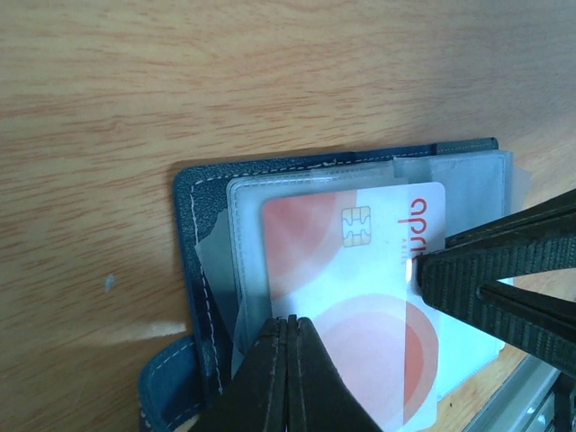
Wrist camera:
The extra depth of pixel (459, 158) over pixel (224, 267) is 5 cm.
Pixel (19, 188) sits 7 cm from the camera.
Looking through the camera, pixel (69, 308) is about 7 cm away.
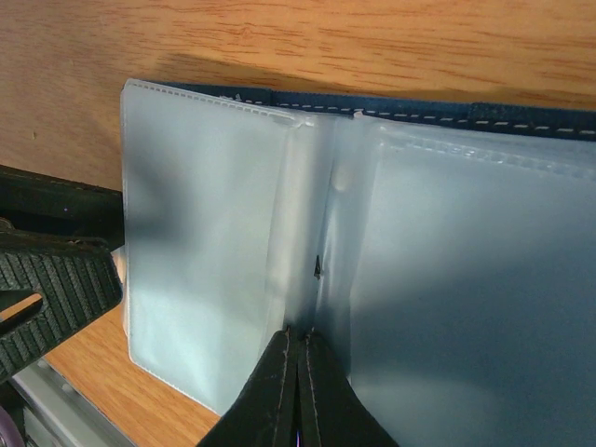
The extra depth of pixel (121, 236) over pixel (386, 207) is 5 cm.
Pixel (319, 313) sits 9 cm from the camera.
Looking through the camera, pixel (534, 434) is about 7 cm away.
